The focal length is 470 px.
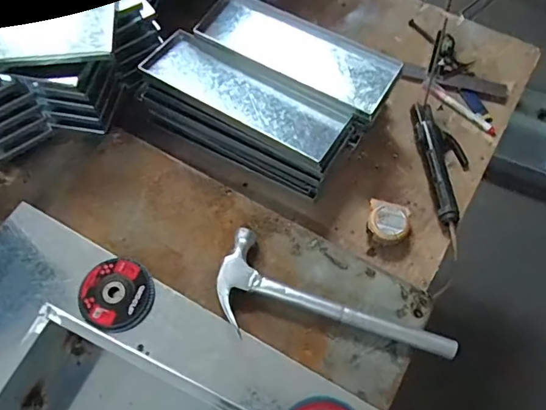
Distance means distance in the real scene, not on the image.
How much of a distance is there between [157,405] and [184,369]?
50mm

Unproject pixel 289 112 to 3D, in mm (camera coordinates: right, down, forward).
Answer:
(24, -132, 676)

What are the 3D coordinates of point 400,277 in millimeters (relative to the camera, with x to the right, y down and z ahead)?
(172, 97, 638)

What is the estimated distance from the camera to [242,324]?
607 mm

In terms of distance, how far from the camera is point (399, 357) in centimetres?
58.9

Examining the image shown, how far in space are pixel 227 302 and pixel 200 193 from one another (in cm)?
17.3

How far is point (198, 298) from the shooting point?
0.632 metres

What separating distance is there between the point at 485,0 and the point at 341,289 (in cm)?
179.0

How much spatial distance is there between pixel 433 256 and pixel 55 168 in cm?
58.6

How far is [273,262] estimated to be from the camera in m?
0.649

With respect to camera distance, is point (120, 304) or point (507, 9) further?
point (507, 9)

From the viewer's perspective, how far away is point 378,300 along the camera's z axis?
0.625m

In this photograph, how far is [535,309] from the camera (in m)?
1.634

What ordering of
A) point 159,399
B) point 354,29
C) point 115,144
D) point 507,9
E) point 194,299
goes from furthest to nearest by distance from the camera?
point 507,9
point 354,29
point 115,144
point 194,299
point 159,399

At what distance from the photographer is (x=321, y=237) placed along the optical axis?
66.1cm

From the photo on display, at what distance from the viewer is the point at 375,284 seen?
24.86 inches

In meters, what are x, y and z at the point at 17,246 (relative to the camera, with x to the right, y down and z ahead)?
(-0.356, 0.057, 0.660)

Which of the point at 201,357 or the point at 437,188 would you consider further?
the point at 437,188

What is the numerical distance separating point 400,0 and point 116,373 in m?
0.782

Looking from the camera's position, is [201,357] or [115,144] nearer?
[201,357]

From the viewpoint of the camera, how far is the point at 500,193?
1.529m

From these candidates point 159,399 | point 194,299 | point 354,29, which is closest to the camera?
point 159,399

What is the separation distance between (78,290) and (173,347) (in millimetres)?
150
